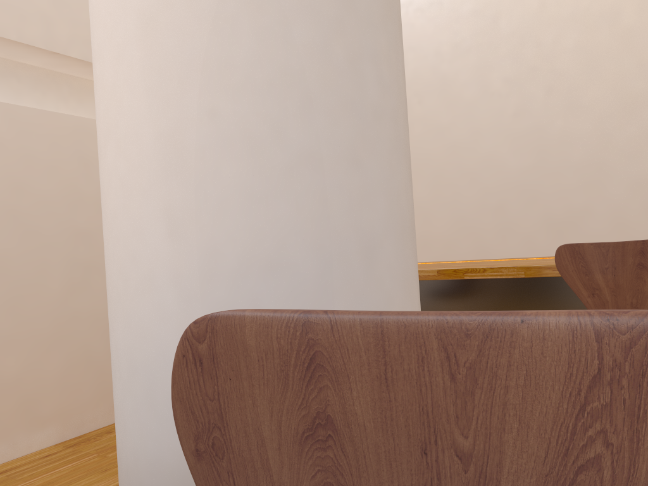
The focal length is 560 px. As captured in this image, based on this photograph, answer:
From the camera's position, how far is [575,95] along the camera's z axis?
14.6ft

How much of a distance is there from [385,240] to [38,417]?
6.94ft

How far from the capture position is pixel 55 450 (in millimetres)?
2225

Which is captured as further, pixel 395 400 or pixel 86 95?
pixel 86 95

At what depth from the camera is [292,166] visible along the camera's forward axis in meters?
0.60

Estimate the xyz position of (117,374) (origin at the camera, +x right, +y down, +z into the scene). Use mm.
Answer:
(-251, 160, 682)

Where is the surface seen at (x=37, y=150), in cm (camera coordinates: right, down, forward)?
(-118, -38, 230)

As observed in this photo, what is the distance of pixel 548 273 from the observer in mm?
2191

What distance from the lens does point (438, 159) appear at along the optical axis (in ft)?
16.5

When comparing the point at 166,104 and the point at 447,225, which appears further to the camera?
the point at 447,225

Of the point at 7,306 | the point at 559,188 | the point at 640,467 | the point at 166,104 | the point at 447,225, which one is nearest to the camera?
the point at 640,467

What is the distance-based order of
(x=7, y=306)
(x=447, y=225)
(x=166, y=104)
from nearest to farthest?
(x=166, y=104)
(x=7, y=306)
(x=447, y=225)

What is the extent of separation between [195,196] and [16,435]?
2.05 meters

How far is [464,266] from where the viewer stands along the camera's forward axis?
2.43 meters

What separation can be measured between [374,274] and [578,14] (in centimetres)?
462

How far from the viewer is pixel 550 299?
287 centimetres

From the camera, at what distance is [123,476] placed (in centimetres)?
68

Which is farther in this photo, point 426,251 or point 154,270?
point 426,251

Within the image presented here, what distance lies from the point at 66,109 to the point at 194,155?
2.41m

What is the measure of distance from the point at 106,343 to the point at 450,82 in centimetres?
371

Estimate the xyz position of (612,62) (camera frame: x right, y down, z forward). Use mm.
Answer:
(2207, -1378, 4297)

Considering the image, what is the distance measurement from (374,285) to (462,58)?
15.5 feet

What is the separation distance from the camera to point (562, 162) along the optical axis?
450 cm
